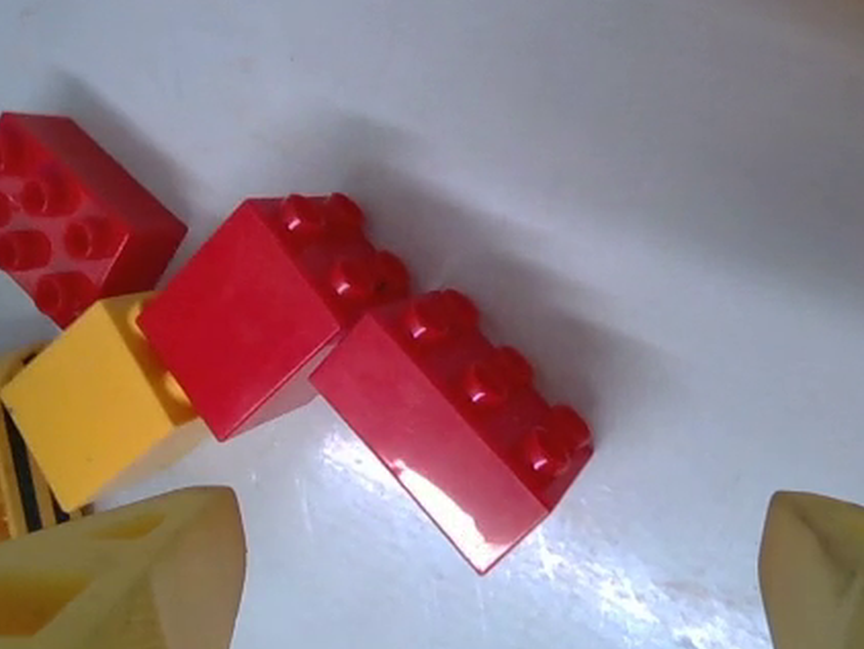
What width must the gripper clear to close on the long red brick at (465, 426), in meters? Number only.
0.047

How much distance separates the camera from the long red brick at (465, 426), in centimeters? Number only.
14.0

